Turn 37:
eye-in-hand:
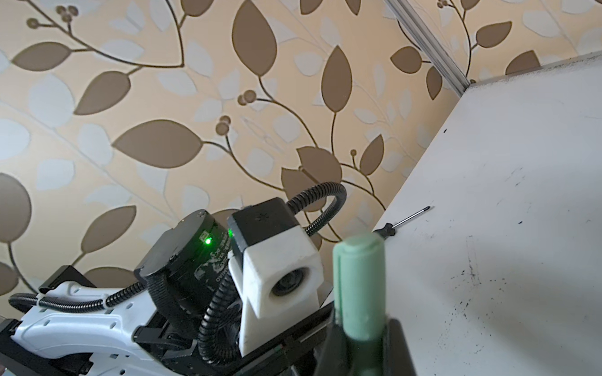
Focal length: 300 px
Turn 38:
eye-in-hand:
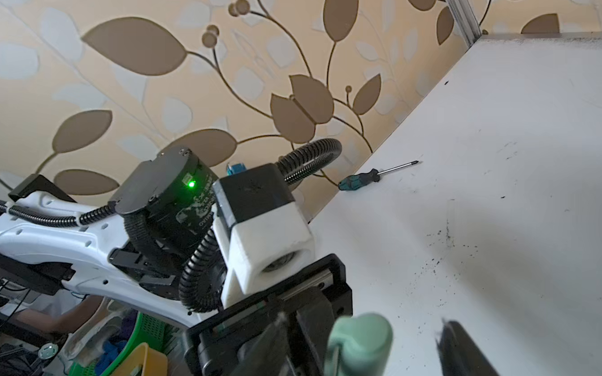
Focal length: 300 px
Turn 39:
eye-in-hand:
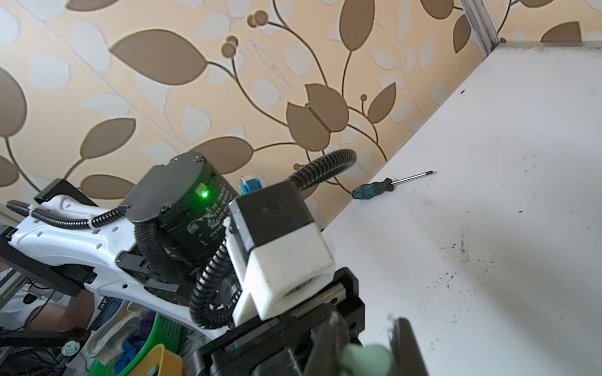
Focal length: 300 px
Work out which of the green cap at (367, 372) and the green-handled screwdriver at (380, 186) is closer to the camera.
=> The green cap
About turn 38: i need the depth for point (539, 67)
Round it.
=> 49 centimetres
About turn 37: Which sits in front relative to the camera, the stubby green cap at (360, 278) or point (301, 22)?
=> The stubby green cap at (360, 278)
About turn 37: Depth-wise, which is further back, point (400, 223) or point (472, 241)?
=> Point (400, 223)
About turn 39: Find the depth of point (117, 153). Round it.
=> 69 centimetres
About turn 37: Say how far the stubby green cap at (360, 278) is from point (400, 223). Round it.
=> 59 centimetres
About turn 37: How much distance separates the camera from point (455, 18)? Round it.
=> 65 centimetres
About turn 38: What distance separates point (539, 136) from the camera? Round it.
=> 41 centimetres
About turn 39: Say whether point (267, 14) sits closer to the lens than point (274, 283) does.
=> No
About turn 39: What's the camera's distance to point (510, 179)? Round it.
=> 43 centimetres
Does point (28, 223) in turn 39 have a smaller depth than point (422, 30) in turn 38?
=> Yes
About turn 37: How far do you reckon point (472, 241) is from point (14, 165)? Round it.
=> 81 centimetres
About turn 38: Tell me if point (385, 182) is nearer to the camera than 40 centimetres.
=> No
